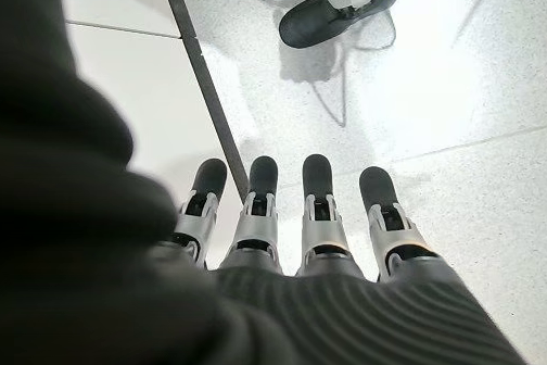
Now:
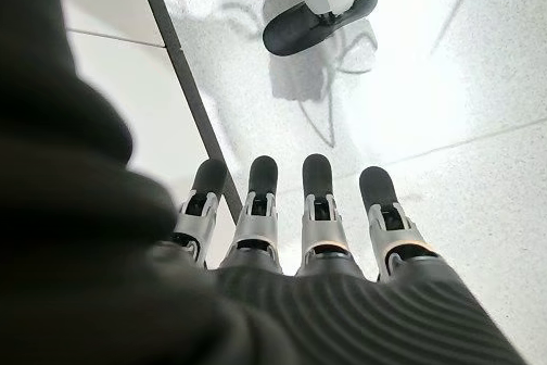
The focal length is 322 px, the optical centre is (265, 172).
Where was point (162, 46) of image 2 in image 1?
[178, 37]
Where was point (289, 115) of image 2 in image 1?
[302, 108]
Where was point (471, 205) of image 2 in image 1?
[483, 205]
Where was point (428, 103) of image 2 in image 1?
[445, 101]
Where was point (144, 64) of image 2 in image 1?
[160, 56]
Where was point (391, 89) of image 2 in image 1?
[408, 85]
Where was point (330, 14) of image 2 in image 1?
[349, 8]
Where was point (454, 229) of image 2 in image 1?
[464, 228]
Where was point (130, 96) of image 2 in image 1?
[147, 89]
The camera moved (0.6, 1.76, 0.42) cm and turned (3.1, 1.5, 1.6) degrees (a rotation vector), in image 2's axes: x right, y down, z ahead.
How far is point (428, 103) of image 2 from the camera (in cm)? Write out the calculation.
Same point in image 1: (445, 101)
Lens distortion: small
Corrected for the turn = (445, 101) rotated by (-3.1, -1.5, -1.6) degrees = (431, 115)
Disparity in y = 115 - 103 = 12 px
Pixels from centre = 115 - 172 = -57 px
Depth = (focal length * move down - pixels from centre * move ahead) / disparity = (322 * 1.76 - (-57) * 0.42) / 12 = (566.72 - (-23.94)) / 12 = 590.66 / 12 = 49.2 cm
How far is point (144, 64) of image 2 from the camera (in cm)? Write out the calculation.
Same point in image 1: (160, 56)
Lens distortion: small
Corrected for the turn = (160, 56) rotated by (-3.1, -1.5, -1.6) degrees = (150, 77)
Disparity in y = 77 - 64 = 13 px
Pixels from centre = 77 - 172 = -95 px
Depth = (focal length * move down - pixels from centre * move ahead) / disparity = (322 * 1.76 - (-95) * 0.42) / 13 = (566.72 - (-39.9)) / 13 = 606.62 / 13 = 46.7 cm
